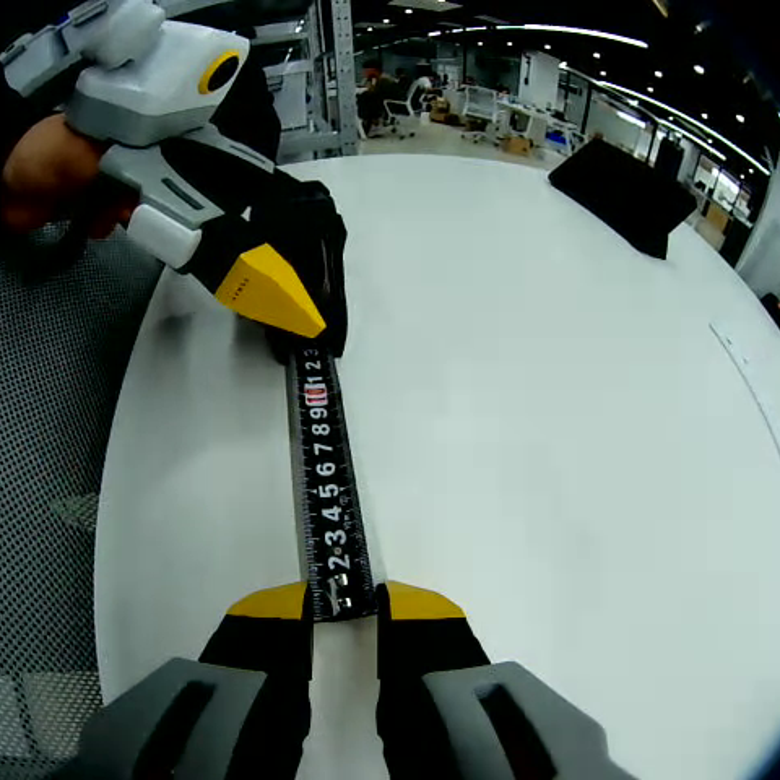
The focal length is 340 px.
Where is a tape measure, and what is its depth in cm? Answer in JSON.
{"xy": [340, 584], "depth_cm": 10.5}
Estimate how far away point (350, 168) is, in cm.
38.8
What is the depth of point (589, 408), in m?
0.16
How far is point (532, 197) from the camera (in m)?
0.31
